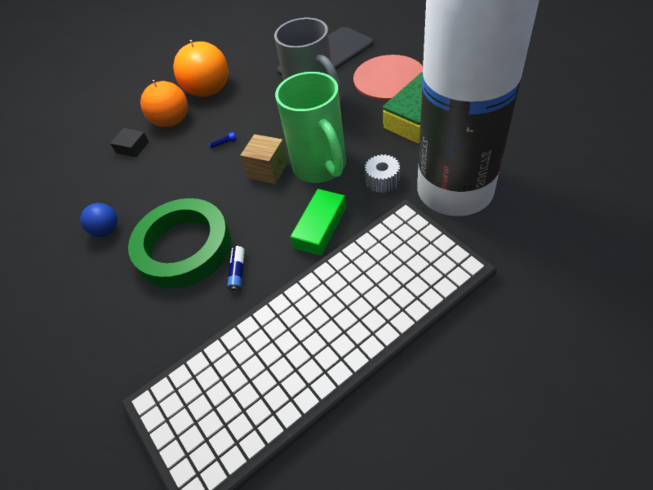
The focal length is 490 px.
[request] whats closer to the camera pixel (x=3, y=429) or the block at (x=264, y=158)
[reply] pixel (x=3, y=429)
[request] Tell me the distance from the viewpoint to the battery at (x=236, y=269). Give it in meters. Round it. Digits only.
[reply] 0.52
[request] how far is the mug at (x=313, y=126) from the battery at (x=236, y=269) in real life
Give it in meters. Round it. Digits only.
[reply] 0.18
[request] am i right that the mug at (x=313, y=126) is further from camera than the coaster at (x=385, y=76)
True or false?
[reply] False.
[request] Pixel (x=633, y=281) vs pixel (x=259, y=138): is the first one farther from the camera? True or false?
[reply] False.
